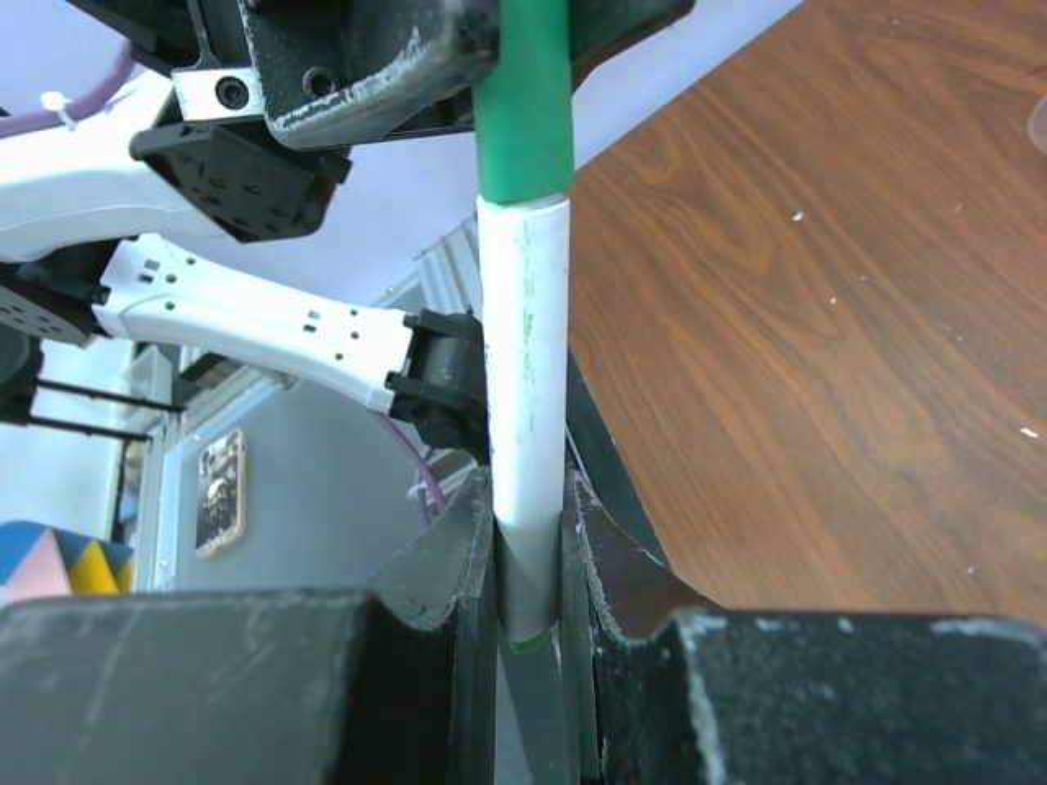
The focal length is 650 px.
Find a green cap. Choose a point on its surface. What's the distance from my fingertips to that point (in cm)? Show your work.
Where the fingertips would meet: at (530, 480), depth ≈ 14.9 cm
Green cap: at (524, 98), depth ≈ 7.3 cm
Ahead = object depth - fingertip depth = 7.3 - 14.9 = -7.6 cm
Right of the fingertips ≈ 0.0 cm
Down from the fingertips ≈ -5.2 cm
Straight-line distance = √(ahead² + right² + down²) = √((-7.6)² + 0.0² + (-5.2)²) = 9.2 cm
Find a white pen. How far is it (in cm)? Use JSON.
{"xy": [524, 360], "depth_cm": 9.1}
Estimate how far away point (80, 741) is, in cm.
3.0
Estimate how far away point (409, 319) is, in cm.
45.2
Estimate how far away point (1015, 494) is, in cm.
35.9
